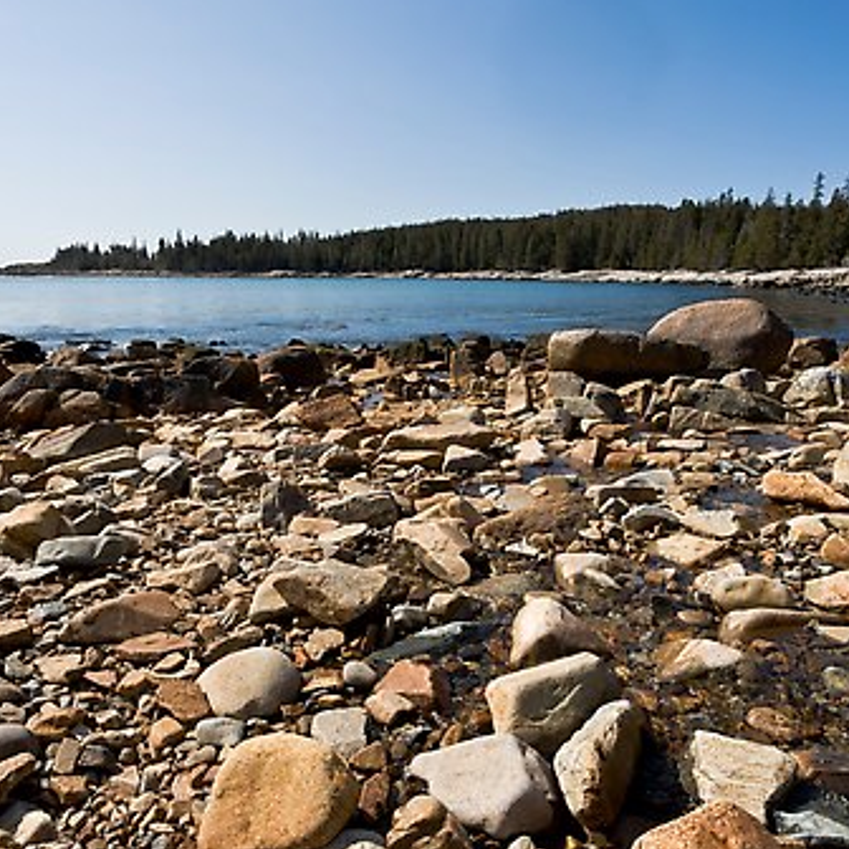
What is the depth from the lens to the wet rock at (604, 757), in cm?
184.9
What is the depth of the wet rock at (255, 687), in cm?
239.8
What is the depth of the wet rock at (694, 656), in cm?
255.7
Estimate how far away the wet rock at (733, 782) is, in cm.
191.6
